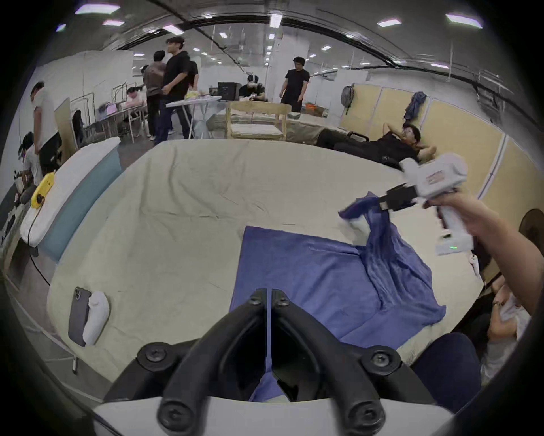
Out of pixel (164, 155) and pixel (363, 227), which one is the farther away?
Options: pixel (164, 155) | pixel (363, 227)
pixel (164, 155)
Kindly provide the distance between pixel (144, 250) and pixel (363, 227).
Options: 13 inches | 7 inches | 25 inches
25 inches
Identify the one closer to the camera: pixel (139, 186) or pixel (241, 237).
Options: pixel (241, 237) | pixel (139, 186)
pixel (241, 237)
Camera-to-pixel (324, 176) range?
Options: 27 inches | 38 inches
27 inches
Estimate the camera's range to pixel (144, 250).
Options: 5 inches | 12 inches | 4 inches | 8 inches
12 inches
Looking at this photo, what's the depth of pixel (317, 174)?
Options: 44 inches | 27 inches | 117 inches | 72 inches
27 inches
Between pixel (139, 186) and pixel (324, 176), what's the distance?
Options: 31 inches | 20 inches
31 inches
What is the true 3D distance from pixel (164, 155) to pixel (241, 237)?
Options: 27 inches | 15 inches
27 inches
